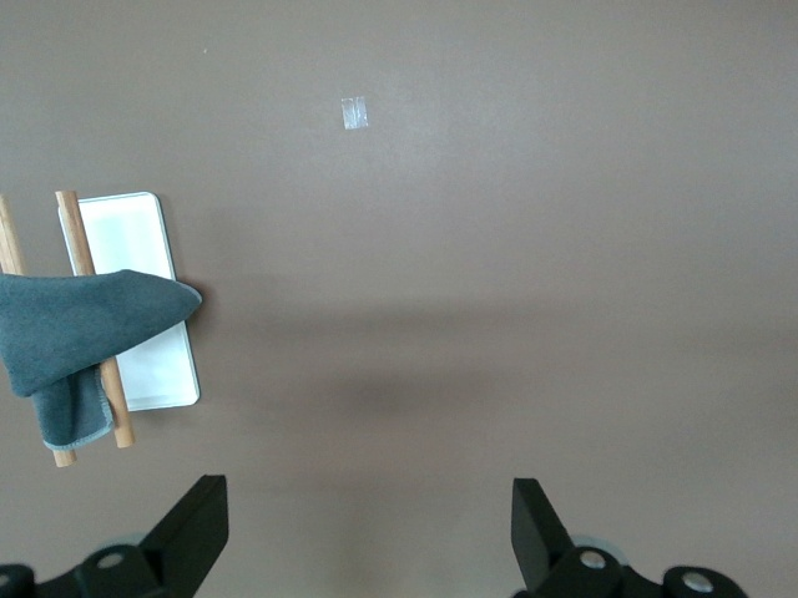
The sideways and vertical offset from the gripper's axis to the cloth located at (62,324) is 27.6 centimeters left and 2.4 centimeters up.
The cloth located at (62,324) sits 36.8 centimeters from the gripper's fingertips.
